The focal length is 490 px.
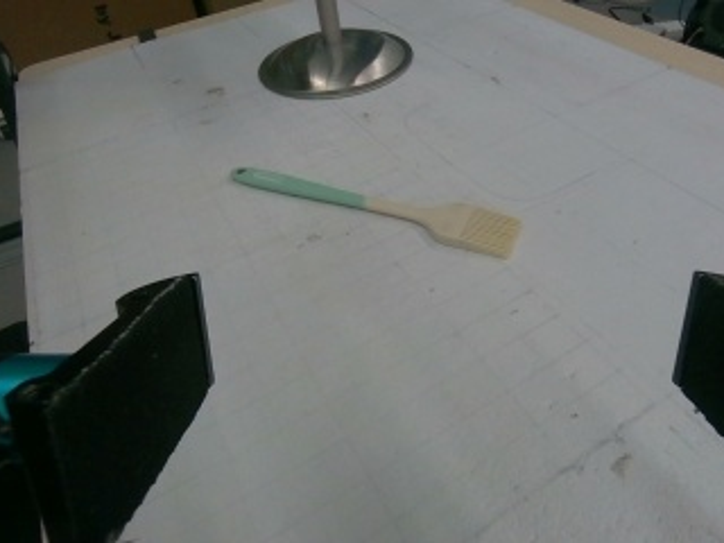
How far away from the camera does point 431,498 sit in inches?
7.45

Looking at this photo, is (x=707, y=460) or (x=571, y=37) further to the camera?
(x=571, y=37)

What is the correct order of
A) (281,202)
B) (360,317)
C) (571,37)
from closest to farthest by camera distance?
(360,317), (281,202), (571,37)

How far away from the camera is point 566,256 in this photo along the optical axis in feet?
0.871

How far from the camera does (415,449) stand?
0.668 ft

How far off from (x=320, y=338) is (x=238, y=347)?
42mm

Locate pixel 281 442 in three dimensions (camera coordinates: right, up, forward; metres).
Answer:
(-0.034, -0.074, 0.214)

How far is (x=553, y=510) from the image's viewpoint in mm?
180

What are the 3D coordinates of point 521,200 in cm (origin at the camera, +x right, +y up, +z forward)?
(10.0, 4.5, 30.3)

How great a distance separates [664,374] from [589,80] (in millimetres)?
281

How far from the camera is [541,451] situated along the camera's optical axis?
0.642 feet

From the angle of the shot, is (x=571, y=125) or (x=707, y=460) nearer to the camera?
(x=707, y=460)

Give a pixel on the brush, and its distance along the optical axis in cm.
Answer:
[385,209], 30.6 cm

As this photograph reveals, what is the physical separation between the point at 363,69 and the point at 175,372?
0.416 m

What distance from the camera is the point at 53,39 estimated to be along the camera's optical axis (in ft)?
5.066

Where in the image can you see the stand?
(335, 59)

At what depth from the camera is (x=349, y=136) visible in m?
0.378

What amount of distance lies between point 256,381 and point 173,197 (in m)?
0.174

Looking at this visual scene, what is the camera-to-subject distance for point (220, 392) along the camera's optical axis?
0.772 ft
